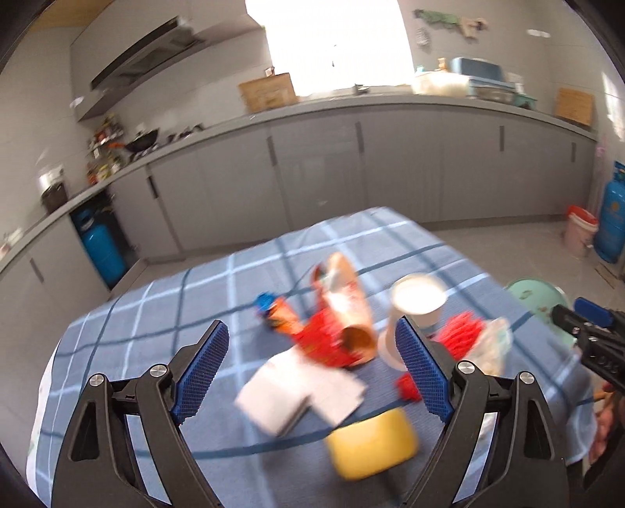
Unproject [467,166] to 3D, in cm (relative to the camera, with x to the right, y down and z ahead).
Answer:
(84.1, -47.9, 101.7)

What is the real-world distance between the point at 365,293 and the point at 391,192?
981mm

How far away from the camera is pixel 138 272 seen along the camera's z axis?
5.072 ft

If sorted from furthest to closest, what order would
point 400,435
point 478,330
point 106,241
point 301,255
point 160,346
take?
point 106,241
point 301,255
point 160,346
point 478,330
point 400,435

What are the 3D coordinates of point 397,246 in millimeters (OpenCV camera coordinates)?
(157, -17, 411)

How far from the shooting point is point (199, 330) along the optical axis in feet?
1.071

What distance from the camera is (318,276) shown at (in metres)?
0.343

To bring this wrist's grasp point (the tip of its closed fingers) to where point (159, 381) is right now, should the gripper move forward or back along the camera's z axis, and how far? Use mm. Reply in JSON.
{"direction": "back", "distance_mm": 70}

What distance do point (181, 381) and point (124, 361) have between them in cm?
36.4

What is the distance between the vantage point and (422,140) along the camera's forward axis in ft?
3.241

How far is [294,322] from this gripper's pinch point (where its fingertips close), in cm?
16.1

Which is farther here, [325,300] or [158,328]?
[158,328]

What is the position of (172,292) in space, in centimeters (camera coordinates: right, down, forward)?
(-26.8, 7.1, 41.5)

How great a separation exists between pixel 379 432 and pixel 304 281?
25.6 centimetres

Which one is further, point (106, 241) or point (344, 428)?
point (106, 241)

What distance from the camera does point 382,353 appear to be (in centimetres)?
25.0

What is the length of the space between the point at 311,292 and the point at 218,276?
0.189 m

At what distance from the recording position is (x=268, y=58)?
4.015 ft

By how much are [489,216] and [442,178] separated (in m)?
0.440

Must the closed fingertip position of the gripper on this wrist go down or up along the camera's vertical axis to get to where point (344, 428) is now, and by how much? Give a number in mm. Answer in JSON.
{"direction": "down", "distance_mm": 110}

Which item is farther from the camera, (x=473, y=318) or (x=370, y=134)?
(x=370, y=134)

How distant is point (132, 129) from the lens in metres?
1.506

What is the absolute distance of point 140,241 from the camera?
4.884 feet

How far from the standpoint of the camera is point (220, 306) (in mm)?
360

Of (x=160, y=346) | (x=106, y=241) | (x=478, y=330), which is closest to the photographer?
(x=478, y=330)

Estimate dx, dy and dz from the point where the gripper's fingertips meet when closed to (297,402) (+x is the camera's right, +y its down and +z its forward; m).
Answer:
(-0.011, 0.097, 0.058)

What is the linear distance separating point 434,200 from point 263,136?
95.1 centimetres
